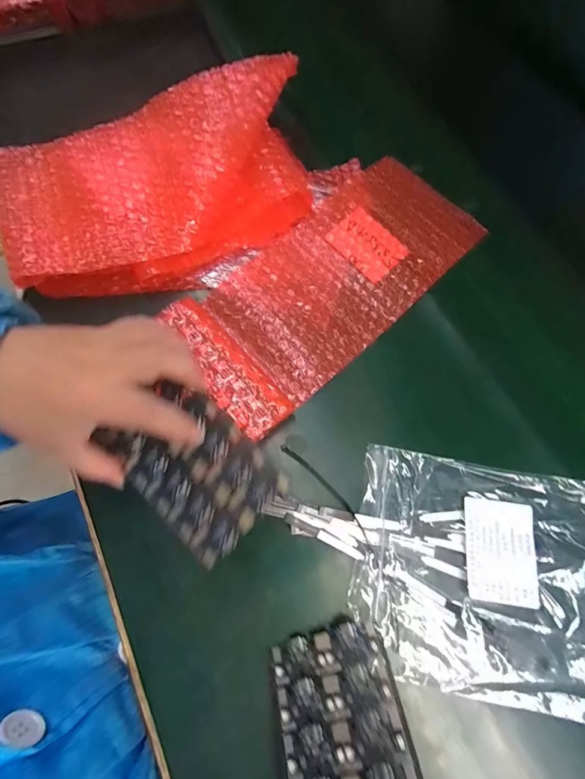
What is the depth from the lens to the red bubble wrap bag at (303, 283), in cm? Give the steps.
Edges: (209, 395), (442, 195)
True size across the line of sight ≈ 29.5 cm
Size in the image = √((442 − 209)² + (395 − 195)²) = 307 px
Focal length ≈ 360 px
Distance = focal length × true size ÷ size in the image = 360 × 29.5 ÷ 307 = 34.6 cm
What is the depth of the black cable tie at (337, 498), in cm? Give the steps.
Edges: (283, 445), (372, 552)
True size across the line of sight ≈ 11.0 cm
Size in the image = √((372 − 283)² + (552 − 445)²) = 139 px
Distance = focal length × true size ÷ size in the image = 360 × 11.0 ÷ 139 = 28.5 cm
